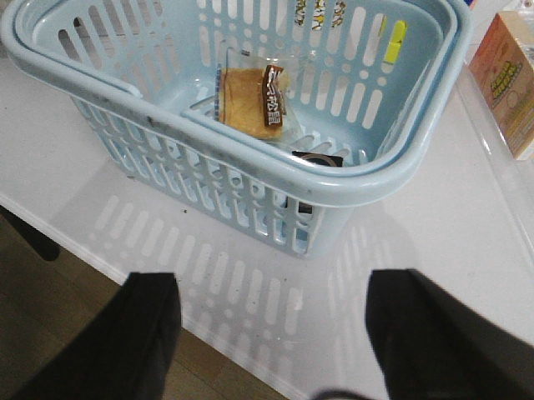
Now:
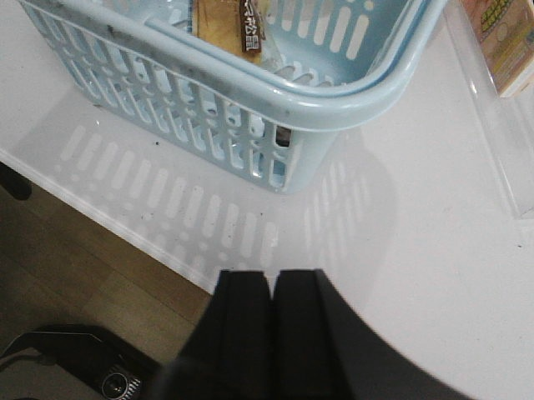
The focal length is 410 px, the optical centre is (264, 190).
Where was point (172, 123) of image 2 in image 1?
[199, 193]
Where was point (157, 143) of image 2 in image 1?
[185, 211]
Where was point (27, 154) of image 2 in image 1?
[65, 224]
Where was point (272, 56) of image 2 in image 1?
[292, 127]
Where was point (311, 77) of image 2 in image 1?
[330, 145]
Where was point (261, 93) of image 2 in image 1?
[285, 174]
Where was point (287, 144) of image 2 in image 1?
[309, 211]
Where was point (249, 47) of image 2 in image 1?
[271, 122]
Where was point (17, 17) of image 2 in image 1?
[60, 98]
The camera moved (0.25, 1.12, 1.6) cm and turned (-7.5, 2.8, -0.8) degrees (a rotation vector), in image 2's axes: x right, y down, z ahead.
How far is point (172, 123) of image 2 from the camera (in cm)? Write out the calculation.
Match in image 1: (199, 193)
Lens distortion: small
Without the rotation = (199, 193) rotated by (7.5, -2.8, 0.8) degrees = (178, 138)
Parallax in y = 138 − 123 = 15 px
Pixels from centre = 138 − 190 = -52 px
Depth = (focal length × move down − pixels from centre × move ahead) / parallax = (410 × 1.12 − (-52) × 1.6) / 15 = (459.2 − (-83.2)) / 15 = 542.4 / 15 = 36.2 cm
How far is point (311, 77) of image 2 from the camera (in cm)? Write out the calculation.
Match in image 1: (330, 145)
Lens distortion: small
Without the rotation = (330, 145) rotated by (7.5, -2.8, 0.8) degrees = (312, 91)
Parallax in y = 91 − 77 = 14 px
Pixels from centre = 91 − 190 = -99 px
Depth = (focal length × move down − pixels from centre × move ahead) / parallax = (410 × 1.12 − (-99) × 1.6) / 14 = (459.2 − (-158.4)) / 14 = 617.6 / 14 = 44.1 cm
